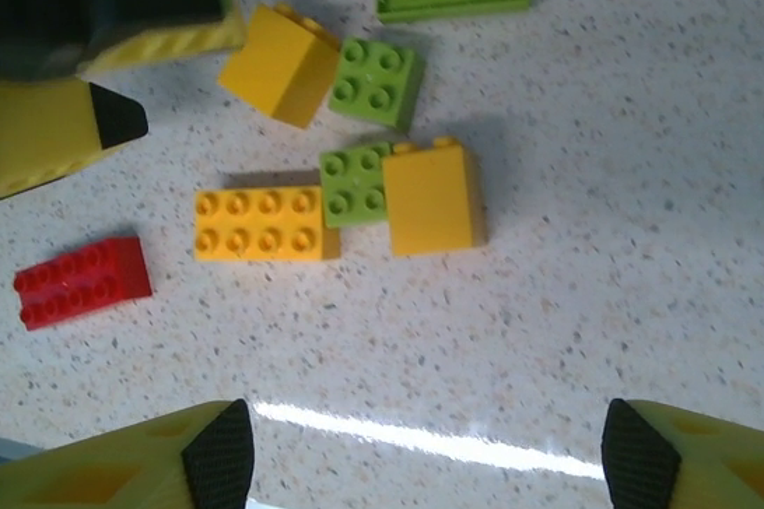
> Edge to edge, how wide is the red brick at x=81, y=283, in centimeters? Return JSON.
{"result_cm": 3.2}
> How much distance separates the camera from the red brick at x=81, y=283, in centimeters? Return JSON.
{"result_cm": 26.5}
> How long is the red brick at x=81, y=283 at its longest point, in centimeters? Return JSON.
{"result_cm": 6.6}
